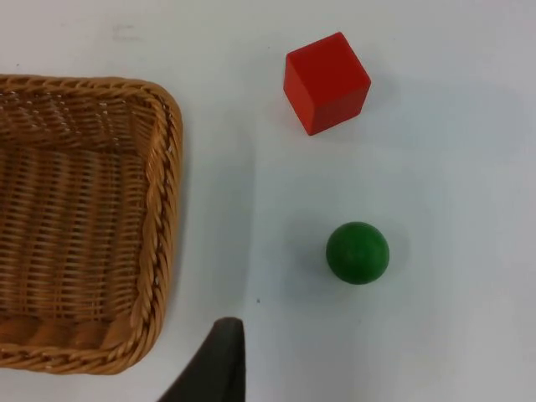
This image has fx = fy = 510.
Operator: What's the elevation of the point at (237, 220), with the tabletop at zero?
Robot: ~0.000 meters.
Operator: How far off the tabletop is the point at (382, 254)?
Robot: ~0.038 meters.
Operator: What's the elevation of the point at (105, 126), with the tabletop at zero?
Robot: ~0.033 meters.
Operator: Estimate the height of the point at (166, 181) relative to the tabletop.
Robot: ~0.061 meters.
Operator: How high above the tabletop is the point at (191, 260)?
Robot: ~0.000 meters.
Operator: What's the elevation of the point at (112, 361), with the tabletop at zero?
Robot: ~0.061 meters.
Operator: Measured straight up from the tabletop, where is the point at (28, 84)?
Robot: ~0.064 meters.
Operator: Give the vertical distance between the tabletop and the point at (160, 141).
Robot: ~0.060 meters.
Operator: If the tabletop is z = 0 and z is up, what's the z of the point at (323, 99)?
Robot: ~0.048 meters.
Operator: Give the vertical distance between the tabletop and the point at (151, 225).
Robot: ~0.061 meters.
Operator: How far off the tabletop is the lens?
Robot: ~0.369 meters.
